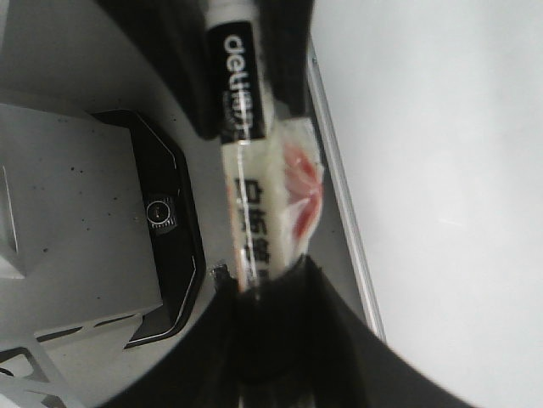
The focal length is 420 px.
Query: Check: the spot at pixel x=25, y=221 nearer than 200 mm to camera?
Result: No
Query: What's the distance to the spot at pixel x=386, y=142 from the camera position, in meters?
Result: I'd say 0.374 m.
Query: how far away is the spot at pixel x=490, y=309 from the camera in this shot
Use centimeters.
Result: It's about 31.8 cm away.
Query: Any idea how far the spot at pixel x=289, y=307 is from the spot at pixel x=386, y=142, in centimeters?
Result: 30.4 cm or so.
